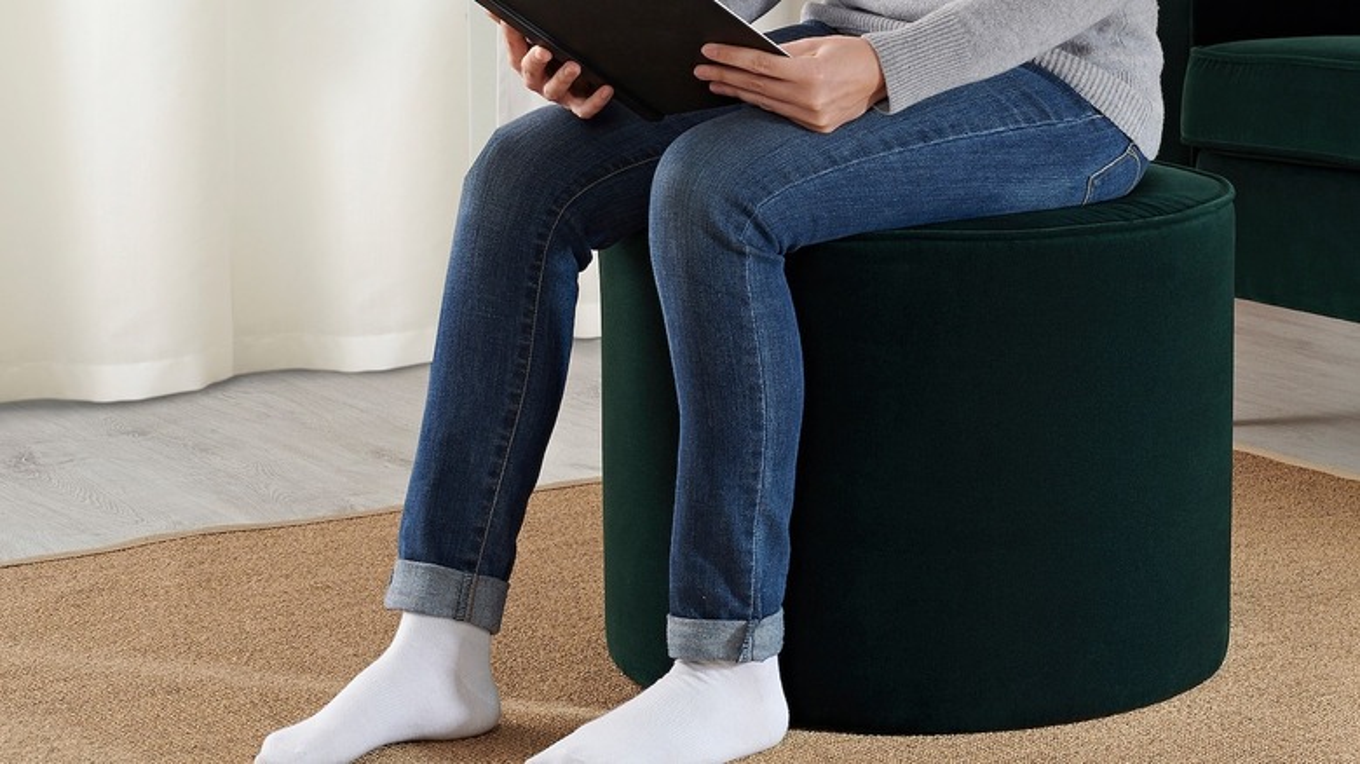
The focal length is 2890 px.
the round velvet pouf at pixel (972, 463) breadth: 0.57m
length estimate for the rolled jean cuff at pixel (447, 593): 0.10m
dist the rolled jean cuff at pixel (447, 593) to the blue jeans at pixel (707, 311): 0.35m
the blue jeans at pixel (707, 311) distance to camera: 2.43m
